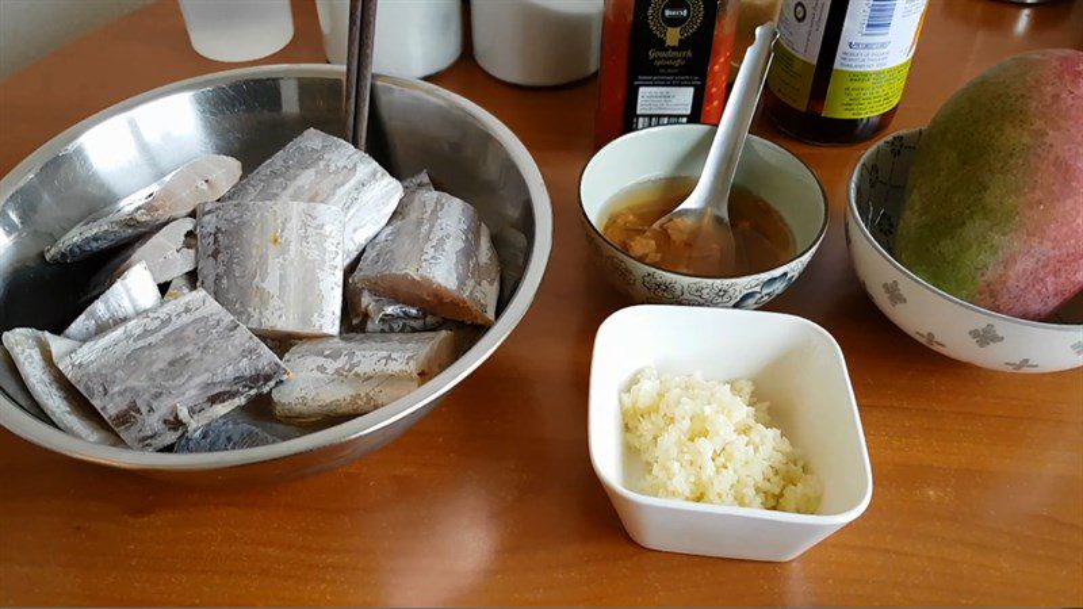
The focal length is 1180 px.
- the raw fish steak at x=172, y=371 grasp width: 5.0 centimeters.
- gripper opening for the white square ceramic dish: 10.6 centimeters.
- larger by longest dimension, the spoon handle vs the patterned ceramic bowl at x=688, y=160: The patterned ceramic bowl.
- depth order the patterned ceramic bowl at x=688, y=160 vs the white square ceramic dish - farther: The patterned ceramic bowl.
- the raw fish steak at x=172, y=371 depth from viewpoint: 45.1 centimeters.
